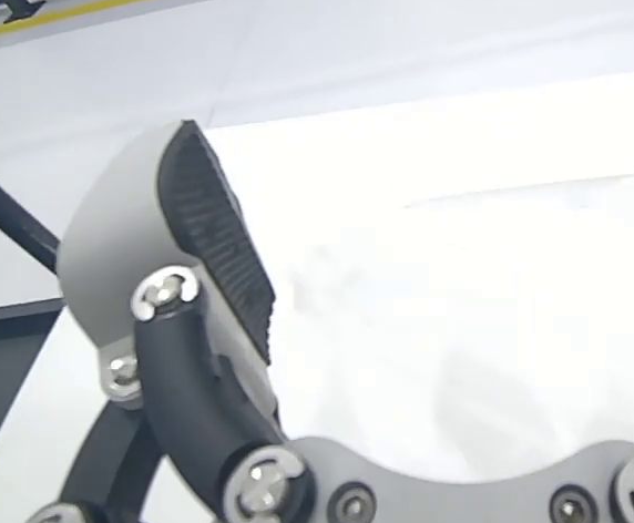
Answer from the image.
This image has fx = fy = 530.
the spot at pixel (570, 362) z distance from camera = 20.8 cm
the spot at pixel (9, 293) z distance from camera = 126.2 cm
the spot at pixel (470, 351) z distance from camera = 22.9 cm
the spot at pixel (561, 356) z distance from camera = 21.1 cm
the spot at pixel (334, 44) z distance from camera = 150.5 cm
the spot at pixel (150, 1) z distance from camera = 203.6 cm
